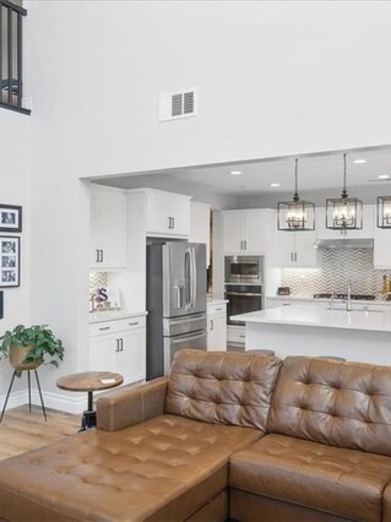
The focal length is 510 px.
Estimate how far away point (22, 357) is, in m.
4.816
